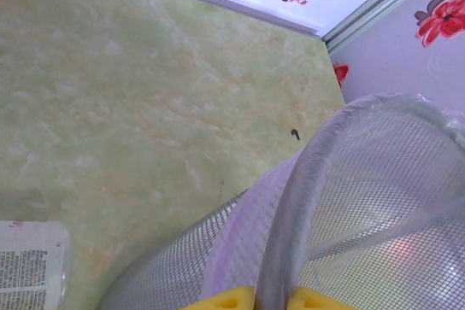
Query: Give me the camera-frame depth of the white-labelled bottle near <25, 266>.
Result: Depth: 22.3 cm.
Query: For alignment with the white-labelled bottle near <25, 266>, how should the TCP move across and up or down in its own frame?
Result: The gripper should go 16.4 cm to the left and 8.8 cm down.
